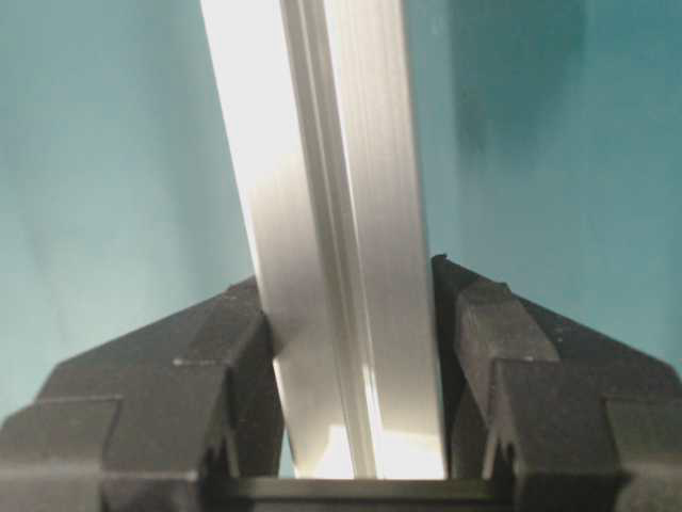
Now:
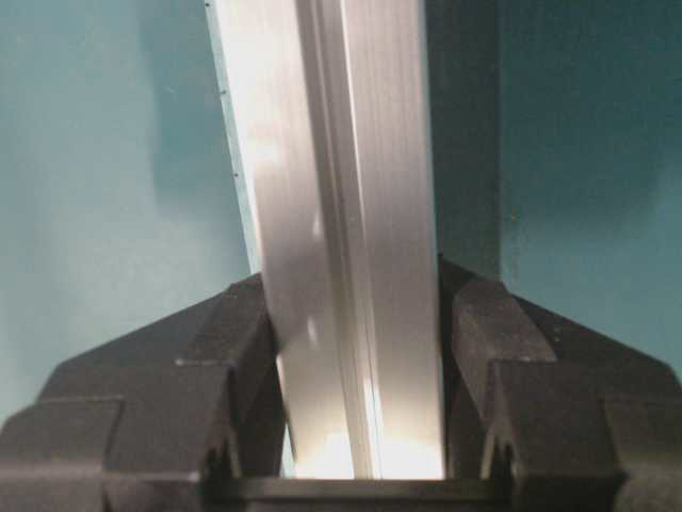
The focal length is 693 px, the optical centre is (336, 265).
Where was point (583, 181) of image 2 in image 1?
[519, 107]
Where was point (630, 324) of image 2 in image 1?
[557, 201]
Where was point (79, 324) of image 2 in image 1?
[213, 205]
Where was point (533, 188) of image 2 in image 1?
[489, 111]
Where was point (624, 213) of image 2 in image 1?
[547, 127]
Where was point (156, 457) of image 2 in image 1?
on the gripper
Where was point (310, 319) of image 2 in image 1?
moved
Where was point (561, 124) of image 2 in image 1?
[503, 71]
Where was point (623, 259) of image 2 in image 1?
[549, 157]
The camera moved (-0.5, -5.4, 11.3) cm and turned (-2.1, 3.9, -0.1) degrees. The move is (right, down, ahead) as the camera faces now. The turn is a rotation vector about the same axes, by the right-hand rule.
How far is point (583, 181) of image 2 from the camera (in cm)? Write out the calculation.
In image 1: (519, 107)
Lens distortion: small
With the camera's turn undone = (519, 107) rotated by (2.1, -3.9, 0.1) degrees = (471, 83)
Shift in x = 471 - 583 = -112 px
Pixels from centre = 471 - 336 = 135 px
Depth = (focal length × move right - pixels from centre × move ahead) / shift = (693 × (-0.5) - 135 × 11.3) / (-112) = (-346.5 - 1525.5) / (-112) = -1872 / (-112) = 16.7 cm
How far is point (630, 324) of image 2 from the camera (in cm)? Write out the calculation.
In image 1: (557, 201)
Lens distortion: small
With the camera's turn undone = (557, 201) rotated by (2.1, -3.9, 0.1) degrees = (507, 177)
Shift in y = 177 - 324 = -147 px
Pixels from centre = 177 - 265 = -88 px
Depth = (focal length × move down - pixels from centre × move ahead) / shift = (693 × (-5.4) - (-88) × 11.3) / (-147) = (-3742.2 - (-994.4)) / (-147) = -2747.8 / (-147) = 18.7 cm
